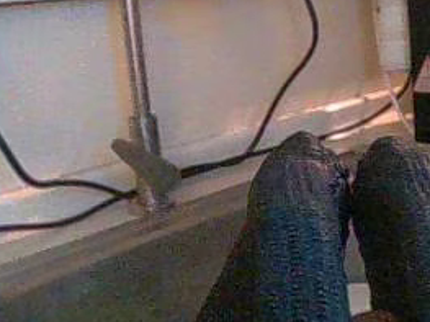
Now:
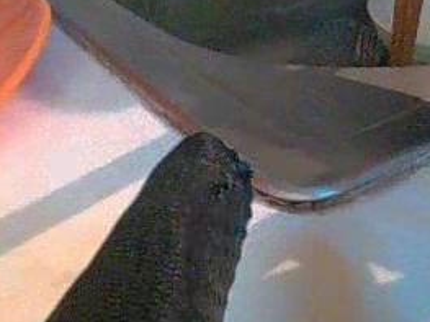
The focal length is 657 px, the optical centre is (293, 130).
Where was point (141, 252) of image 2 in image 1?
on the gripper
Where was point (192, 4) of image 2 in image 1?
out of view
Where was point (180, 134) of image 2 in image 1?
out of view
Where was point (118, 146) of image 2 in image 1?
out of view
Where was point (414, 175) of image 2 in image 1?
out of view
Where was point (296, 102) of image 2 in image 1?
out of view
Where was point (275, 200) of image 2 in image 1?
out of view
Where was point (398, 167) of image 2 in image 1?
out of view
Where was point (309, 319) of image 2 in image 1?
out of view
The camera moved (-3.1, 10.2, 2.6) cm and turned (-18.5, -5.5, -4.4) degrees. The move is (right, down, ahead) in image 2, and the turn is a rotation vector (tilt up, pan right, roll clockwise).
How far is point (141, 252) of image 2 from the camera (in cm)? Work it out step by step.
Same point in image 1: it moves with the camera, so can't triangulate
Depth by eye ≈ 7.2 cm
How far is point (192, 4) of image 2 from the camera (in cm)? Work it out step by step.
Same point in image 1: out of view, so can't triangulate
Depth by eye ≈ 54.5 cm
